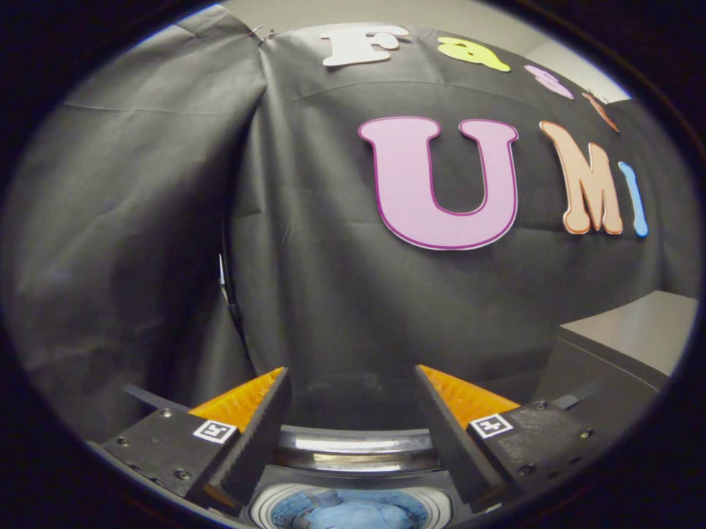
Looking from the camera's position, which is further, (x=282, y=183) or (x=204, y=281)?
(x=282, y=183)

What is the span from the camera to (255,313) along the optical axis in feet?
1.328

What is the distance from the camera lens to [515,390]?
1.314 feet

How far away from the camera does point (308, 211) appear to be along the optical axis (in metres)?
0.433

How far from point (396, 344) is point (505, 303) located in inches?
9.34

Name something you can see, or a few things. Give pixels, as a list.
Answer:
- booth (137,220)
- crumpled clothes (350,514)

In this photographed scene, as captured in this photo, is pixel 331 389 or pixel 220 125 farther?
pixel 331 389

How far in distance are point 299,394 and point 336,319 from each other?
215 millimetres

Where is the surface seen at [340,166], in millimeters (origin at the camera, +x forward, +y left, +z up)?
(421, 25, 213)

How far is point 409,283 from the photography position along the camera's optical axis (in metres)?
0.422

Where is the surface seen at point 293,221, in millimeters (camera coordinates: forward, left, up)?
(433, 111, 92)

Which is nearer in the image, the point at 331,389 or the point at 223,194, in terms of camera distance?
the point at 223,194

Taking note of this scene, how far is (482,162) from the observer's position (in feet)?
1.186

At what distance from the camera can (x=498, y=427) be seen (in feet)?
0.178

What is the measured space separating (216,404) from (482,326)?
46.0cm

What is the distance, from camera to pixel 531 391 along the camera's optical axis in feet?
1.292

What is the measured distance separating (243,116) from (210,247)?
1.021 feet

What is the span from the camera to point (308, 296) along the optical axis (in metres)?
0.436
